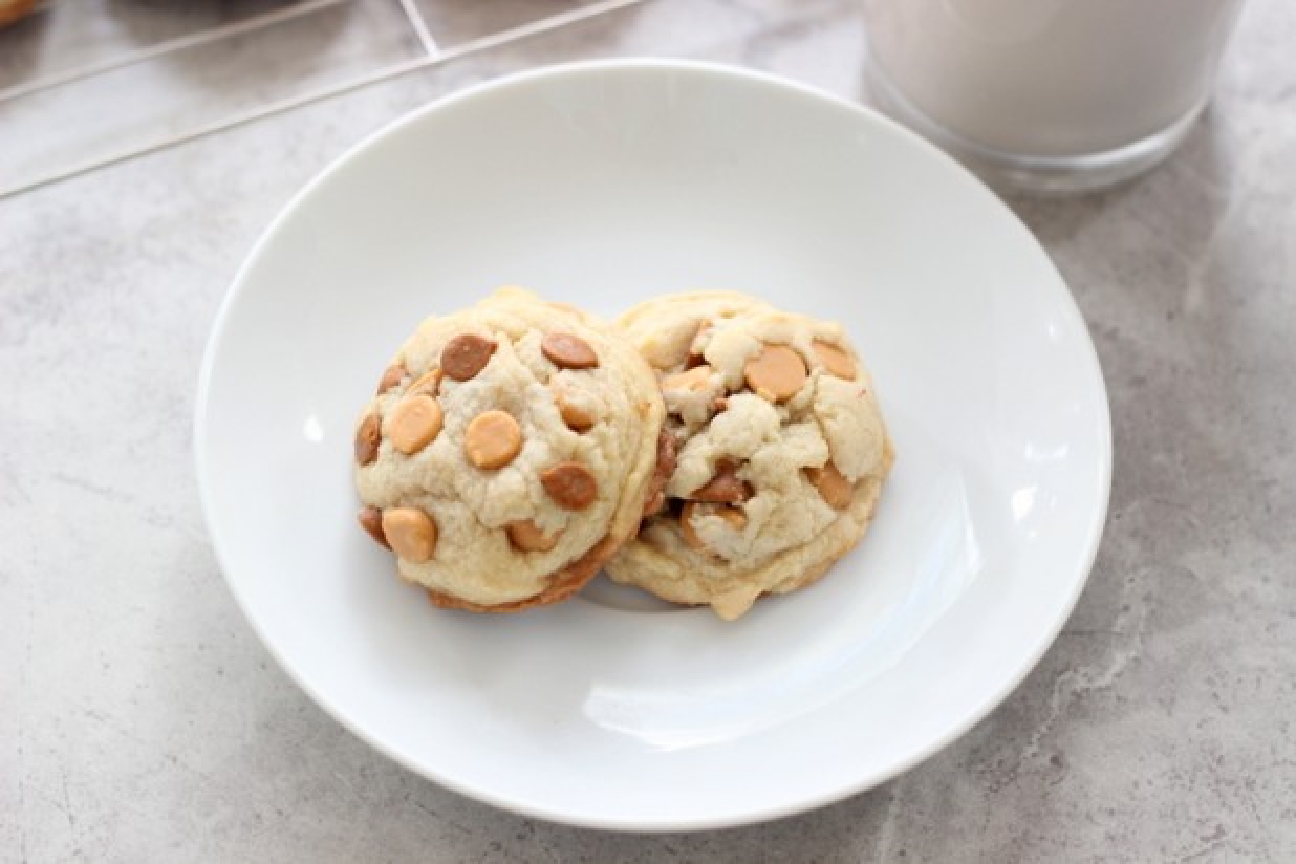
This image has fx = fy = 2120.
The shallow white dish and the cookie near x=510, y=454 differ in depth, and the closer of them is the cookie.
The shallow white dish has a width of 8.1 in.
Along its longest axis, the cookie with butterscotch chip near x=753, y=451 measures 2.7 in.
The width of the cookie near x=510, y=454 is 2.7 in.
